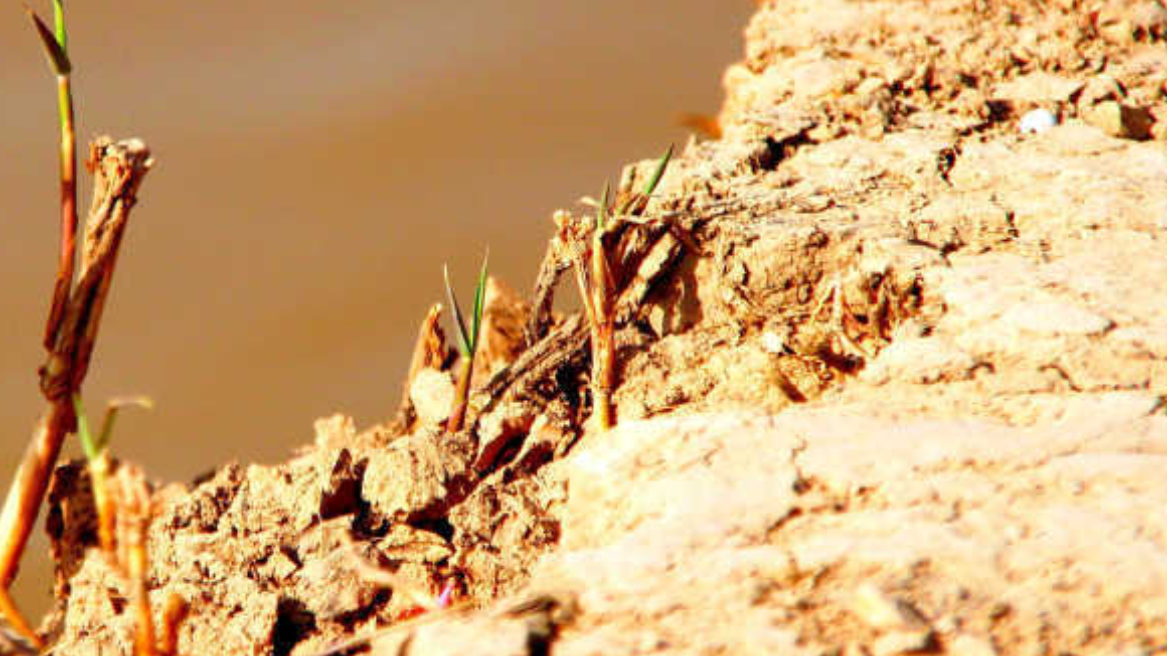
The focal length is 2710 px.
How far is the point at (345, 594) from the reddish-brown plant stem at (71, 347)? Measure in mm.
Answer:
around 79mm
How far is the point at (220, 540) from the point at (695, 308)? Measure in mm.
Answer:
around 116mm
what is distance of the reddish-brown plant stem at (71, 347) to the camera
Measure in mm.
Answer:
around 576mm
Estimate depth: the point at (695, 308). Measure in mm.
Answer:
around 594mm
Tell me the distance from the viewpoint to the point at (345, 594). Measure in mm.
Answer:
around 556mm
